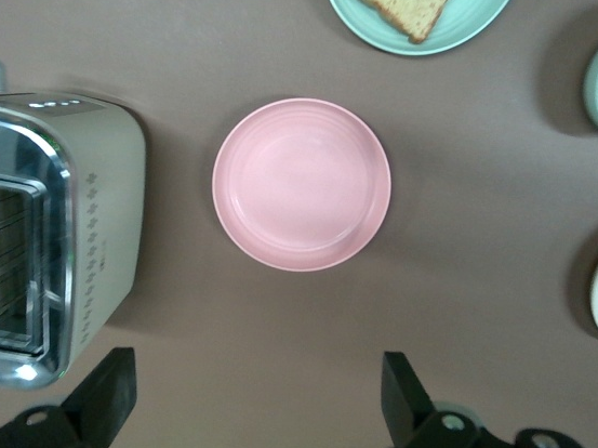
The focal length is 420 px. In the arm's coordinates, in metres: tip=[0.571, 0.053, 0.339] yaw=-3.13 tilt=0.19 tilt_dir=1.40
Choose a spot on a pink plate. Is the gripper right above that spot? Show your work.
Pink plate: at (302, 173)
Spot straight below the gripper: (286, 190)
Error right in the image: about 0.018 m
Error up in the image: about 0.020 m
Image right, in the arm's axes = (cos(yaw), sin(yaw)) = (cos(-3.13), sin(-3.13)) = (-1.000, -0.012)
Image up, in the arm's axes = (-sin(yaw), cos(yaw)) = (0.012, -1.000)
Move = error right * image right + error up * image up = 0.018 * (-1.000, -0.012) + 0.020 * (0.012, -1.000) = (-0.018, -0.020) m
Goal = tip + move = (0.571, 0.053) + (-0.018, -0.020) = (0.553, 0.033) m
Length of the move = sqrt((-0.018)^2 + (-0.020)^2) = 0.027 m
Lined up (within 0.02 m)? 0.027 >= 0.02, so no
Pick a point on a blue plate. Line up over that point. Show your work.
Blue plate: at (478, 0)
Spot straight below the gripper: (286, 190)
Error right in the image: about 0.195 m
Error up in the image: about 0.196 m
Image right, in the arm's axes = (cos(yaw), sin(yaw)) = (cos(-3.13), sin(-3.13)) = (-1.000, -0.012)
Image up, in the arm's axes = (-sin(yaw), cos(yaw)) = (0.012, -1.000)
Move = error right * image right + error up * image up = 0.195 * (-1.000, -0.012) + 0.196 * (0.012, -1.000) = (-0.193, -0.198) m
Goal = tip + move = (0.571, 0.053) + (-0.193, -0.198) = (0.378, -0.145) m
Length of the move = sqrt((-0.193)^2 + (-0.198)^2) = 0.277 m
Lined up to begin with (within 0.02 m)? 0.277 >= 0.02, so no
